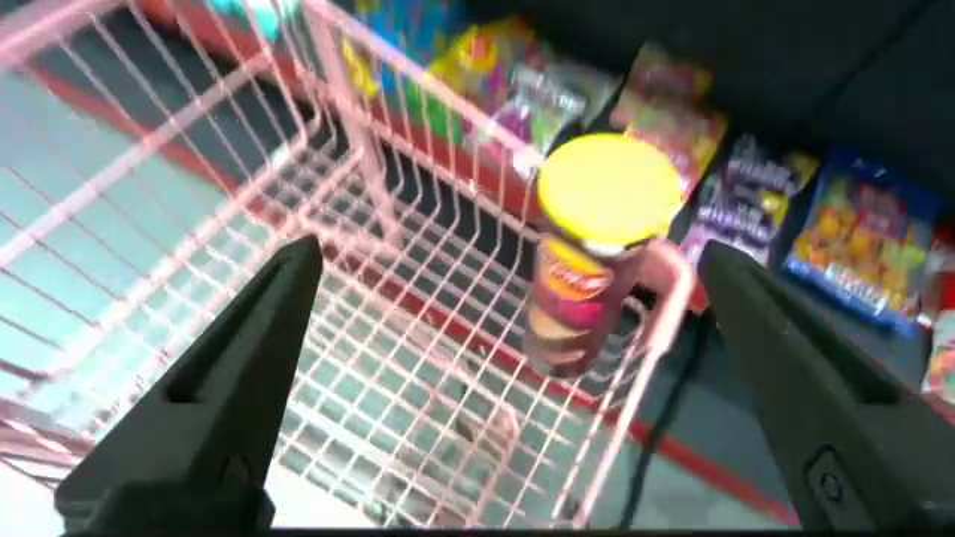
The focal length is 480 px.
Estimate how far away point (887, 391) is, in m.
0.08
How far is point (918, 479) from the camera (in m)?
0.07
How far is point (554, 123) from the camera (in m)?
0.64
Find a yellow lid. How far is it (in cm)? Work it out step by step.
Location: (608, 181)
Edges: (539, 174), (679, 203)
Span in the image = √((679 − 539)² + (203 − 174)²) = 143 px
Physical span ≈ 7.3 cm
Distance from the camera = focal length × physical span ÷ span in the image = 480 × 7.3 ÷ 143 = 24.5 cm
